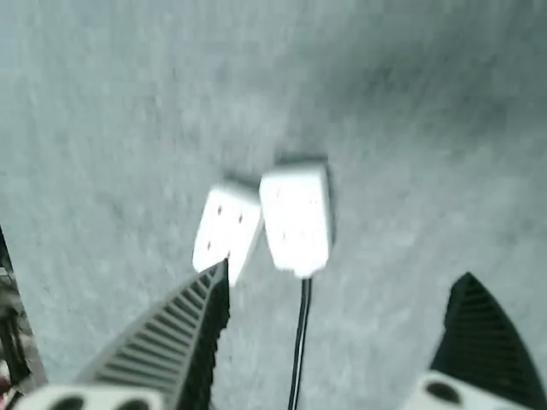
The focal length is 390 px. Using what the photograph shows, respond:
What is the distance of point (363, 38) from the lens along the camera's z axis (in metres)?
0.17

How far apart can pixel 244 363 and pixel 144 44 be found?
207mm

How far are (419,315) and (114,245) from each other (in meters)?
0.20

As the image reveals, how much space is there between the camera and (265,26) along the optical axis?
0.582 ft

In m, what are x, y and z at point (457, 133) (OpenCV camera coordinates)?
(0.086, -0.032, 0.174)

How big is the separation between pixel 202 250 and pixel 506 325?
16.8 centimetres

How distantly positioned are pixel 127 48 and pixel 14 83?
0.273 feet

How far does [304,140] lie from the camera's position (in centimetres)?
19.3

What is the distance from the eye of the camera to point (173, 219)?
0.24 m

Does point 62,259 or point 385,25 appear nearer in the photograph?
point 385,25

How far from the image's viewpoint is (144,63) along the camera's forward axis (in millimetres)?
201

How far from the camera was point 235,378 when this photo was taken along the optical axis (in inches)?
10.74

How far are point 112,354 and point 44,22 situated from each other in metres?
0.20

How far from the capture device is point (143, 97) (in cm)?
21.0

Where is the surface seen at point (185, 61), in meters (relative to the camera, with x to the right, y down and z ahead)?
(-0.040, -0.072, 0.194)

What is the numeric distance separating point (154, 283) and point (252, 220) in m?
0.10

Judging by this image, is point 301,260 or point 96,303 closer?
point 301,260

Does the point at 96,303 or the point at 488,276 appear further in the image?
the point at 96,303

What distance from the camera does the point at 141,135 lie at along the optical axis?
0.22m

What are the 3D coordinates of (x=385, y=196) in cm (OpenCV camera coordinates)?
(6.0, -0.4, 19.2)

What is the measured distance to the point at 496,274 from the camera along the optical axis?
19.1 cm
